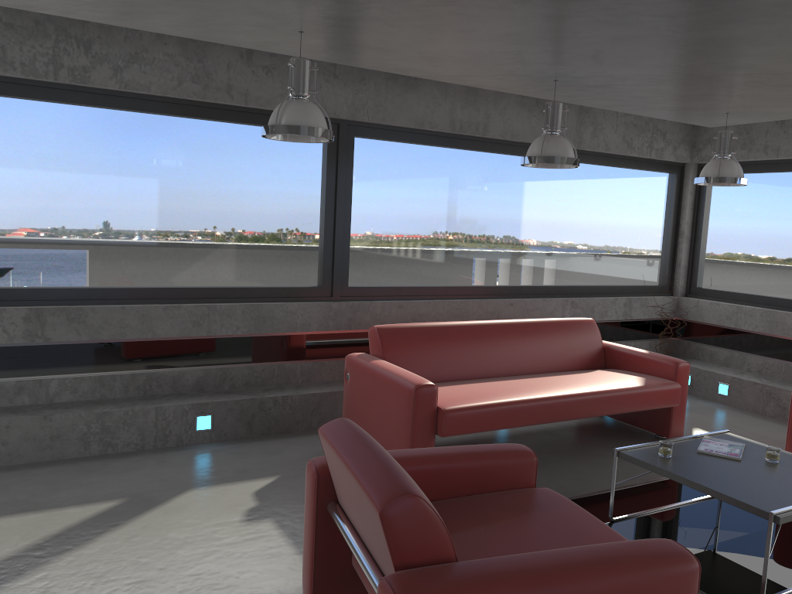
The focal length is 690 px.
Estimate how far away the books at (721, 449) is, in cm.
405.3
